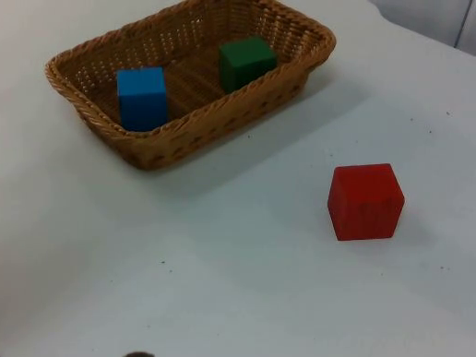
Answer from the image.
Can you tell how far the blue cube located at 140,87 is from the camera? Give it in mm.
The blue cube located at 140,87 sits about 588 millimeters away.

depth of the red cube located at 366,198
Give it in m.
The depth is 0.482 meters.

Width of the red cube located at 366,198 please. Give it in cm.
Around 7.0 centimeters, I'd say.

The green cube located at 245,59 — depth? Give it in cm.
I'd say 61.5 centimeters.

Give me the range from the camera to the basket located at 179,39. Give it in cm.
The camera is 70.4 centimeters from the basket located at 179,39.

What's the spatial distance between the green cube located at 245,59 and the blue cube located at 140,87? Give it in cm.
12.2 centimeters

